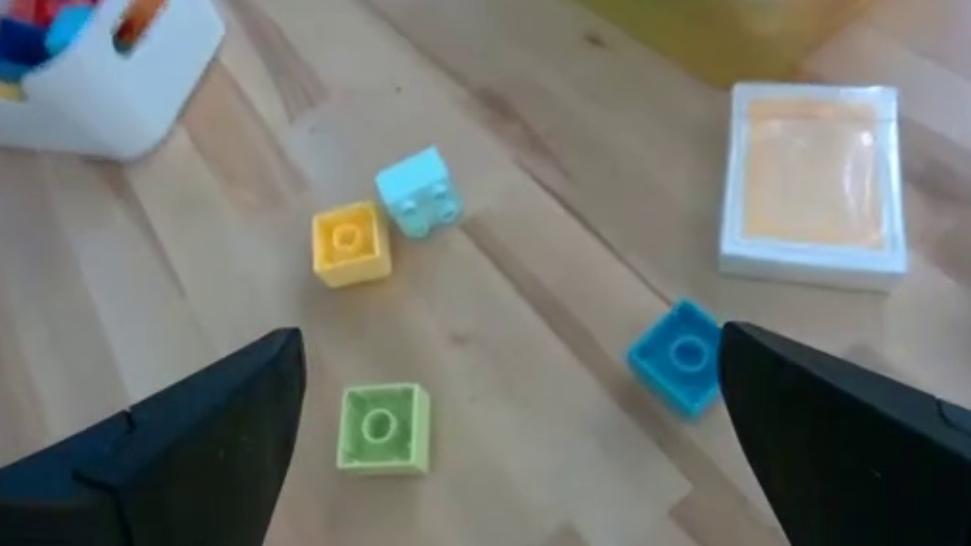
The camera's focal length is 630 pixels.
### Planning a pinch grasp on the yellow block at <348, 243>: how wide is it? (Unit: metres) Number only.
0.036

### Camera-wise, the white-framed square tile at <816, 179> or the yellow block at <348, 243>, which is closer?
white-framed square tile

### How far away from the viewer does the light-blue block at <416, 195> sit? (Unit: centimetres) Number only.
28.7

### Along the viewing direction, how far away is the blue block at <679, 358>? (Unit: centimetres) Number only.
23.3

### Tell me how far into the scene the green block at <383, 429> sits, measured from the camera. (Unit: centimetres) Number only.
25.2

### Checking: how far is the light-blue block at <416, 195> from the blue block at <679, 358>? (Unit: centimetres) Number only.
13.3

